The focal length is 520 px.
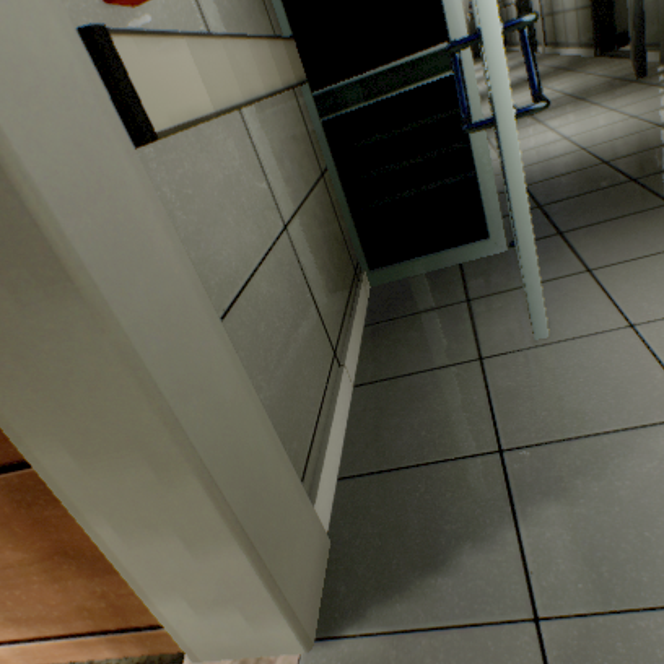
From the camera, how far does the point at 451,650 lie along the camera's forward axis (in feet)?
3.21

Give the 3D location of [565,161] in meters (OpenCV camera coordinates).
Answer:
(1.62, -1.16, 3.64)

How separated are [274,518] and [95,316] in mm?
562

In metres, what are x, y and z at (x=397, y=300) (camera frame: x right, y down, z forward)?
(0.33, -0.15, 2.54)

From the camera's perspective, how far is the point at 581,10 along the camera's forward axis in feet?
26.3

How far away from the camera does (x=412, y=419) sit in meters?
1.67

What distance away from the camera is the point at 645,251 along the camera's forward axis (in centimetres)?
213

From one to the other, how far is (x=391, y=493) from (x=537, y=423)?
47 cm

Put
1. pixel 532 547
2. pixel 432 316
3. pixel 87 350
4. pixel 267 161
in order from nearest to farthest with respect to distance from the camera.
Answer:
pixel 87 350
pixel 532 547
pixel 267 161
pixel 432 316

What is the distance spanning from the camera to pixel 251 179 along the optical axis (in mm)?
1532

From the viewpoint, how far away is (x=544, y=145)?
166 inches

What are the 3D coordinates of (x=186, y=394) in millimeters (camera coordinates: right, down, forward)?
(-243, 108, 878)

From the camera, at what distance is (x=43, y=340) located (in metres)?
0.77

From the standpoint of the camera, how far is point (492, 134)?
5.34 meters

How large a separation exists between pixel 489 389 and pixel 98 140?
130 cm

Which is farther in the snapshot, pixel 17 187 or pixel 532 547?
pixel 532 547

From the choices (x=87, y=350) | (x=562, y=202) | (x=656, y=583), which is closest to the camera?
(x=87, y=350)

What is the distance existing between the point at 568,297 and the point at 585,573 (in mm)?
1248

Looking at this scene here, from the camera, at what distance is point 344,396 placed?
6.01ft

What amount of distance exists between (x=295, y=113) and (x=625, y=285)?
148 centimetres

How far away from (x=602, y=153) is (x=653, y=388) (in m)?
2.64

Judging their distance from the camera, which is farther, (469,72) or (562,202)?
(562,202)
